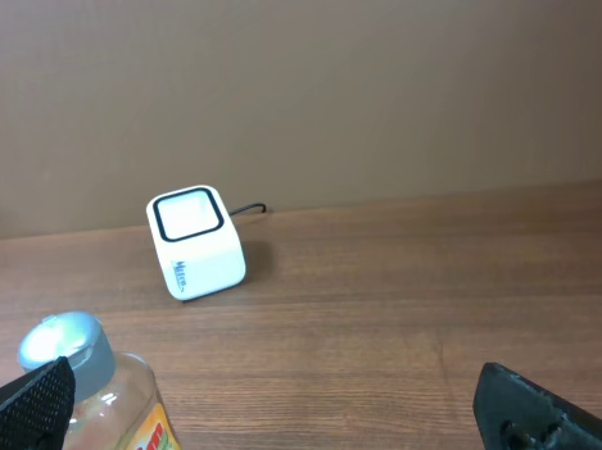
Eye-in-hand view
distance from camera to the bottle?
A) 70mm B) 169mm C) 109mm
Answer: B
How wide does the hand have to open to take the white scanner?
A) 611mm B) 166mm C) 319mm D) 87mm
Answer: D
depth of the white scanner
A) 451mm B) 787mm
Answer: A
